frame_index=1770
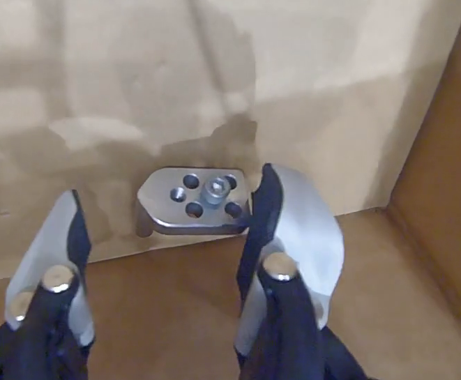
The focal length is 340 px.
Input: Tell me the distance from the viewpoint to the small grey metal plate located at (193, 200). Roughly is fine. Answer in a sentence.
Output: Its depth is about 12 centimeters.
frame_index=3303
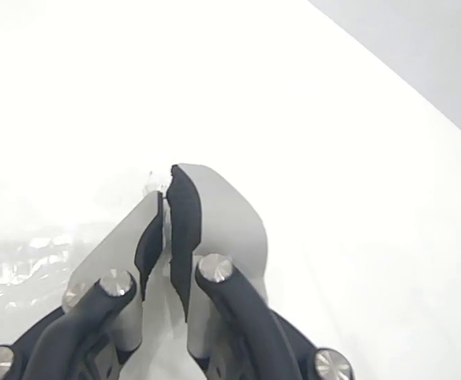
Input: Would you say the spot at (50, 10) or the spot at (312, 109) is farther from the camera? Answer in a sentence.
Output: It's the spot at (312, 109).
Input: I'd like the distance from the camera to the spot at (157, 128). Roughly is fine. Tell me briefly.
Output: Roughly 14 centimeters from the viewpoint.
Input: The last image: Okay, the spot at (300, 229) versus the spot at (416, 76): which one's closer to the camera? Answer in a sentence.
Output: The spot at (300, 229) is nearer the lens.
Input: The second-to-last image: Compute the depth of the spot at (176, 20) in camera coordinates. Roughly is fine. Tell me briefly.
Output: Roughly 9 centimeters.
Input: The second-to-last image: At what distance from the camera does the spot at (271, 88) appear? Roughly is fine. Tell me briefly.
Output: Close to 11 centimeters.
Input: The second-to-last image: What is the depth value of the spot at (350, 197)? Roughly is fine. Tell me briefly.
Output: Depth: 17 centimeters.
